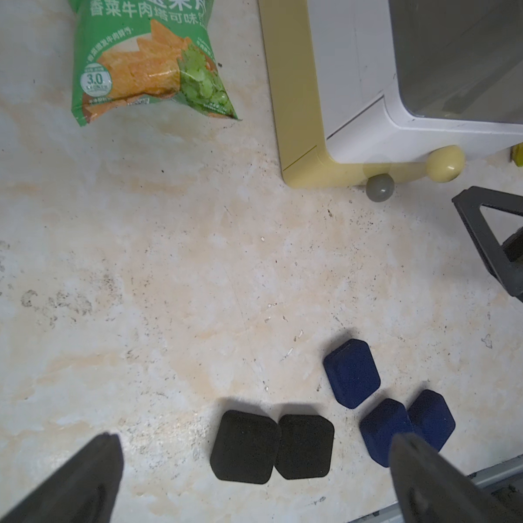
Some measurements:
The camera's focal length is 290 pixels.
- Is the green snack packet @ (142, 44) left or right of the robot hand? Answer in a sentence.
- To line up with the green snack packet @ (142, 44), the gripper must shift left.
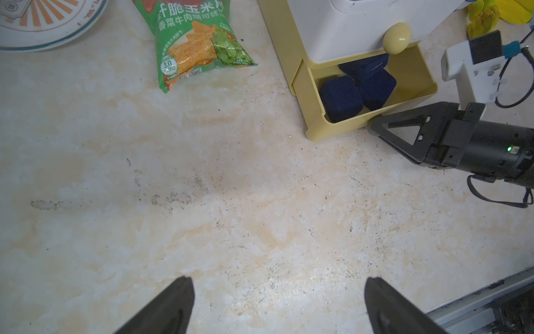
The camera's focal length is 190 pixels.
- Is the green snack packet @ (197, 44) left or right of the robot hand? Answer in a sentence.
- To line up with the green snack packet @ (197, 44), the gripper must shift left.
